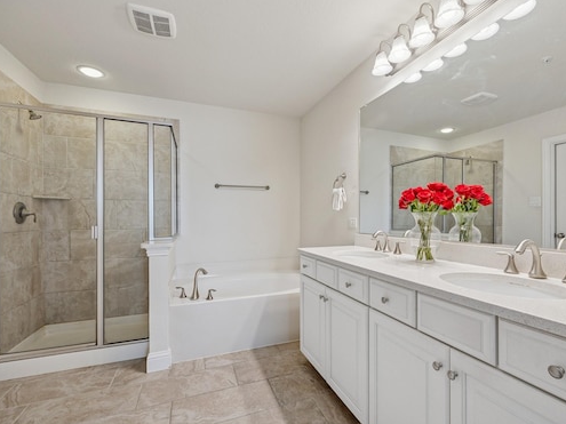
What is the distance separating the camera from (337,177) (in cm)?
265

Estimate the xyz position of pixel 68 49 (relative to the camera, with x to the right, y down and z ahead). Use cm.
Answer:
(-160, -122, 229)

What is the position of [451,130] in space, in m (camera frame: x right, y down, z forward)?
(0.95, -0.46, 1.51)

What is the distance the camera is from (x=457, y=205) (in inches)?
56.1

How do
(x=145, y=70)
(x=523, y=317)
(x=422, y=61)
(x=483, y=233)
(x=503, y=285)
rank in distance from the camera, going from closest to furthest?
1. (x=523, y=317)
2. (x=503, y=285)
3. (x=483, y=233)
4. (x=422, y=61)
5. (x=145, y=70)

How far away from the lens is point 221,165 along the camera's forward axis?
131 inches

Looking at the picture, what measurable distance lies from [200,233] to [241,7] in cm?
221

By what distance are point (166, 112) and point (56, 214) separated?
1.43 m

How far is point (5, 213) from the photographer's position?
2239mm

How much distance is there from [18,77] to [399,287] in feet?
10.6

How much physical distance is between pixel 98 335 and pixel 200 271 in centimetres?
92

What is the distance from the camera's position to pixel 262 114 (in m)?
3.50

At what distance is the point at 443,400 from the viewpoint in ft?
2.80

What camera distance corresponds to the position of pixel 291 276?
320 centimetres

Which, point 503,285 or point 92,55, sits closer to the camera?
point 503,285

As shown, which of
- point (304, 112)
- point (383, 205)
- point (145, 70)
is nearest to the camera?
point (383, 205)

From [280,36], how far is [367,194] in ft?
4.34

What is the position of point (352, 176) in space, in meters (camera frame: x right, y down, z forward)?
(0.63, -0.31, 2.44)

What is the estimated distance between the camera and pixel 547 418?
0.59 metres

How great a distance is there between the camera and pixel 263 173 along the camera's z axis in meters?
3.50

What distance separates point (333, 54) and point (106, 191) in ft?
7.29

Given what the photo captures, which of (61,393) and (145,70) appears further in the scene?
(145,70)

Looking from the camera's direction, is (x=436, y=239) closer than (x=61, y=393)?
Yes
